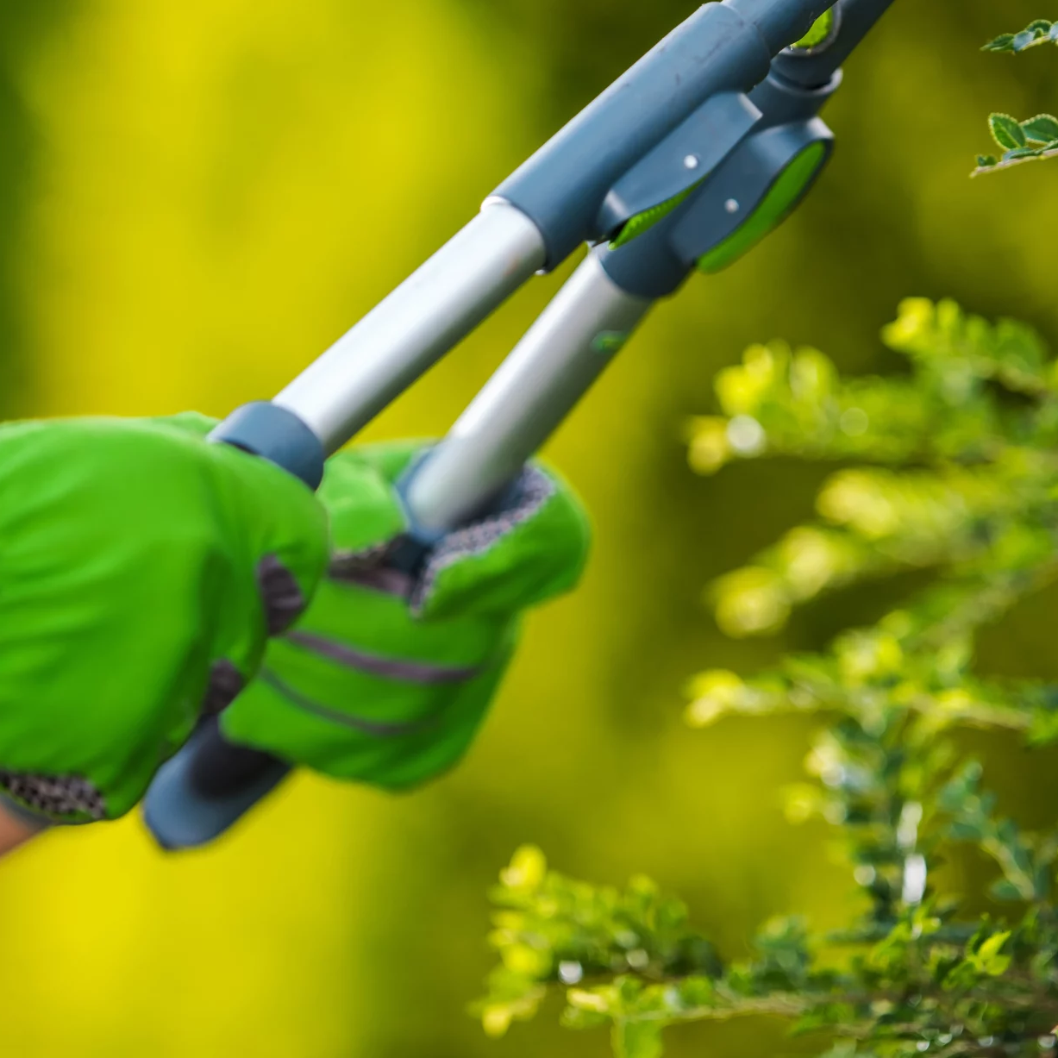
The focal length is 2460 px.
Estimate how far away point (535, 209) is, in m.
0.670
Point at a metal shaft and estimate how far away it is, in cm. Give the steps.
Pixel: (525, 399)
Edge pixels: (419, 527), (618, 286)
Size in pixels = sqrt((618 - 419)^2 + (527 - 286)^2) = 313 px
Physical size: about 9.8 cm
Distance = focal length * physical size / size in pixels = 2460 * 9.8 / 313 = 77.0 cm
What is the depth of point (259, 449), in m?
0.679
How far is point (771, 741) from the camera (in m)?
1.143
